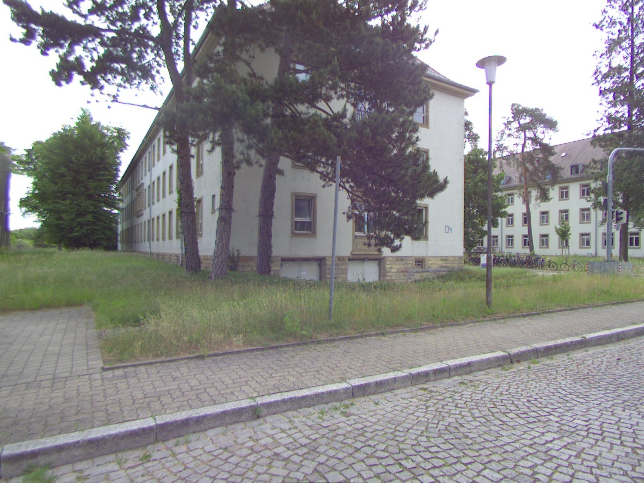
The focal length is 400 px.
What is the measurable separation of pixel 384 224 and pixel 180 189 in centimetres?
770

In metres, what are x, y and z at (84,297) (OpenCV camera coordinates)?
(-5.82, 1.32, 9.70)

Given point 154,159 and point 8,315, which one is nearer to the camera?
point 8,315

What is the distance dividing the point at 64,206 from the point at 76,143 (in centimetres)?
682

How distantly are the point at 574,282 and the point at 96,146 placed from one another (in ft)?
151

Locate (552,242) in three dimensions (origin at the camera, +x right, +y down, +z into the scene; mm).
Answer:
(35728, 161, 61548)

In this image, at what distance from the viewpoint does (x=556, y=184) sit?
61.1 metres

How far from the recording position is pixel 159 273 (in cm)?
1494

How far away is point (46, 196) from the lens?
44.8 m

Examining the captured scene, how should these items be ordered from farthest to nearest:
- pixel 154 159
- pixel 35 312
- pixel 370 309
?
pixel 154 159 > pixel 35 312 > pixel 370 309

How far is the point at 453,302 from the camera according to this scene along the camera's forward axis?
8597mm

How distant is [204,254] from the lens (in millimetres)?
21811

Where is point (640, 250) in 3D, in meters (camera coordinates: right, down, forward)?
(41.67, 1.18, 51.81)

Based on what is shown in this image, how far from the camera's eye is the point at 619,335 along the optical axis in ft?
24.6

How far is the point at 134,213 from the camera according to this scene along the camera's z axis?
168 ft

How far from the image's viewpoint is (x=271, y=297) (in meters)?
7.17

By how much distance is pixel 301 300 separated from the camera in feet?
22.9

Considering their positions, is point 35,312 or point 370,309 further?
point 35,312

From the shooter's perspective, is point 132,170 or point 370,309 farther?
point 132,170

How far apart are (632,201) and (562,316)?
29.2m

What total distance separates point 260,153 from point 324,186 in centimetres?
1158

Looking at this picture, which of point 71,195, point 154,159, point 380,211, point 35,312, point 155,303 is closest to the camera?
point 155,303

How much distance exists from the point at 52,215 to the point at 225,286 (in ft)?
133
